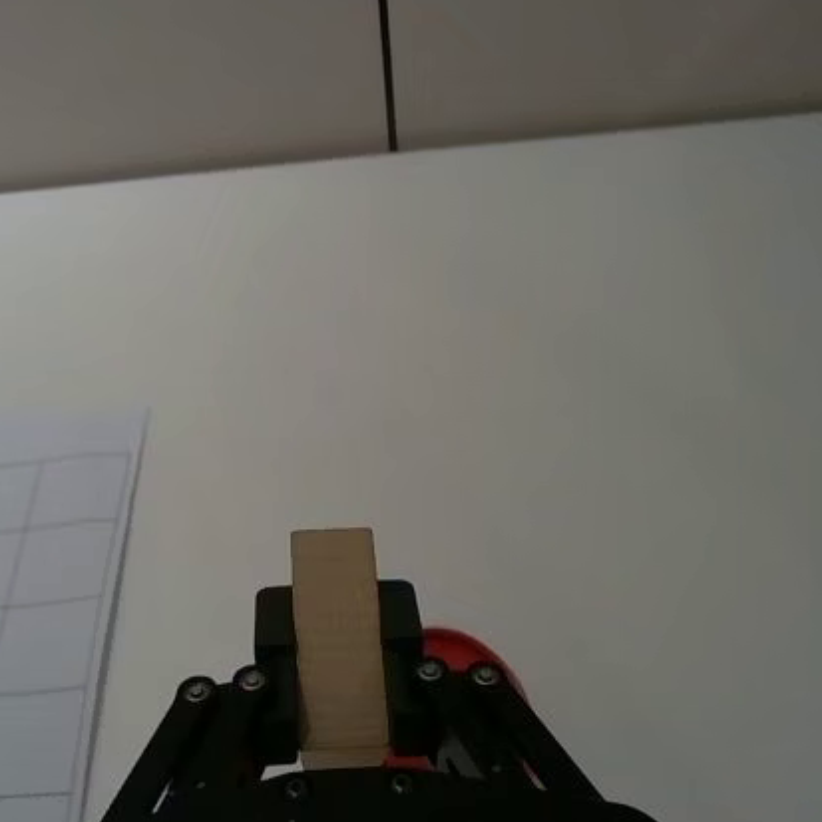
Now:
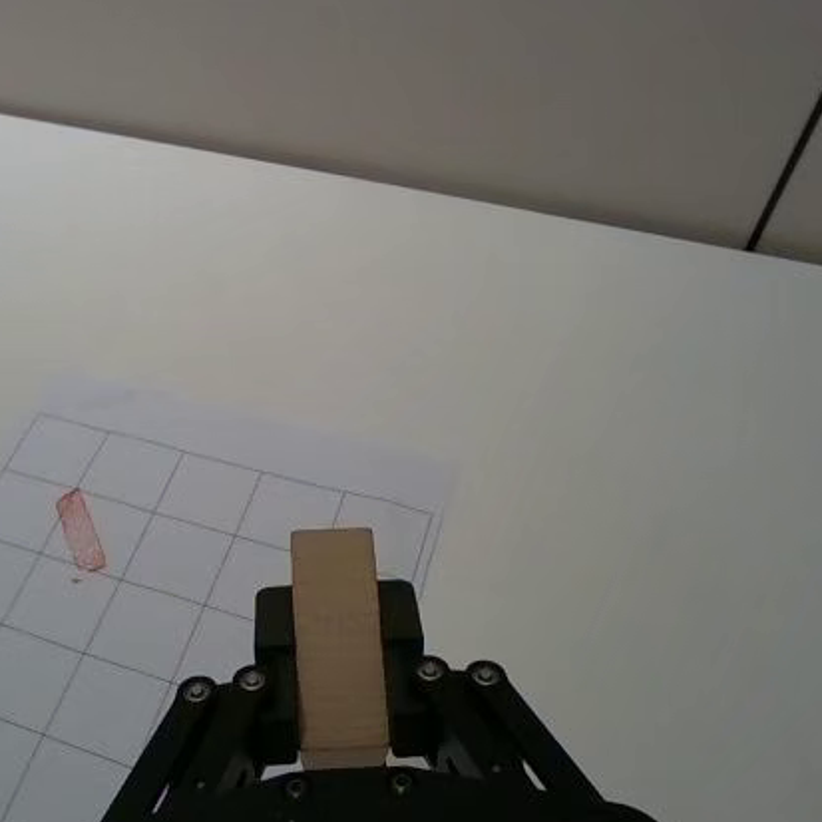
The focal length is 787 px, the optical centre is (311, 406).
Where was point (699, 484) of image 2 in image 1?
[378, 351]
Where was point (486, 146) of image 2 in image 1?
[125, 120]
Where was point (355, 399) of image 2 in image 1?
[42, 376]
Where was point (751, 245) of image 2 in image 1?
[392, 146]
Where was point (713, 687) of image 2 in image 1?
[422, 520]
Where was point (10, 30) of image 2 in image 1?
out of view
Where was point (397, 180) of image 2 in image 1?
[62, 180]
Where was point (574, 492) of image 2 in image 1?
[264, 393]
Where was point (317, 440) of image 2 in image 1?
[9, 425]
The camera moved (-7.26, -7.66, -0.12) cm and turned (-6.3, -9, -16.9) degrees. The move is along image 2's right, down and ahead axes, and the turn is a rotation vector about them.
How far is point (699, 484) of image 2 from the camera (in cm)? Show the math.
In image 1: (378, 351)
Lens distortion: small
With the camera's turn undone = (378, 351) rotated by (6.3, 9, 16.9) degrees = (532, 303)
Disparity in y = 303 - 484 = -181 px
Pixels from centre = 303 - 406 = -103 px
Depth = (focal length * move down - pixels from centre * move ahead) / disparity = (787 * (-7.66) - (-103) * (-0.12)) / (-181) = (-6028.42 - 12.36) / (-181) = -6040.78 / (-181) = 33.4 cm
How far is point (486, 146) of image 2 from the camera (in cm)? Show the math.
In image 1: (125, 120)
Lens distortion: small
With the camera's turn undone = (125, 120) rotated by (6.3, 9, 16.9) degrees = (350, -2)
Disparity in y = -2 - 146 = -148 px
Pixels from centre = -2 - 406 = -408 px
Depth = (focal length * move down - pixels from centre * move ahead) / disparity = (787 * (-7.66) - (-408) * (-0.12)) / (-148) = (-6028.42 - 48.96) / (-148) = -6077.38 / (-148) = 41.1 cm
